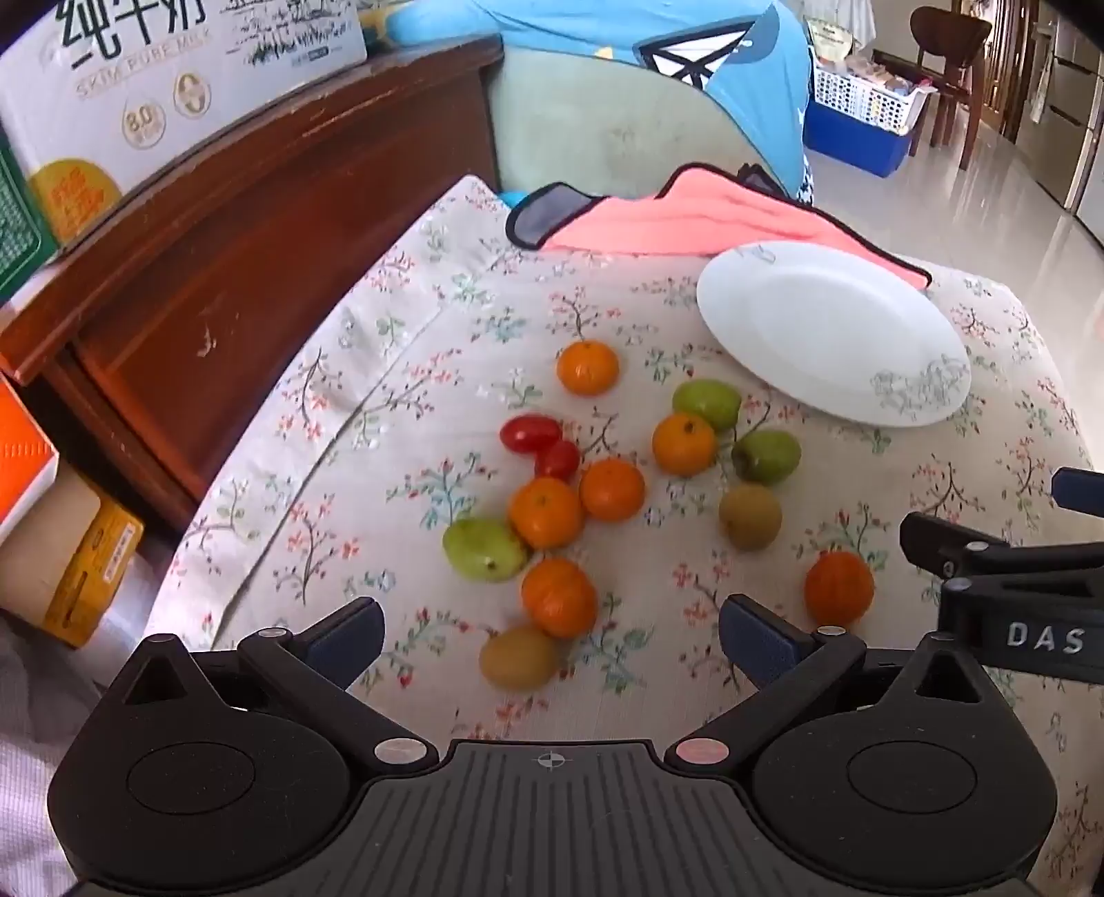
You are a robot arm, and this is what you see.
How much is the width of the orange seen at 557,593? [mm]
Best guess: 27 mm.
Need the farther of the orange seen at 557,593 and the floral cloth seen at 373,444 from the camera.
The floral cloth, it's more distant.
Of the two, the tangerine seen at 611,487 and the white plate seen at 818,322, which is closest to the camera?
The tangerine, by the look of it.
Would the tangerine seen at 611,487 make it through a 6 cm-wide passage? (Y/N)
Y
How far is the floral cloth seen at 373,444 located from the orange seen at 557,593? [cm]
Roughly 15.3 cm in a straight line.
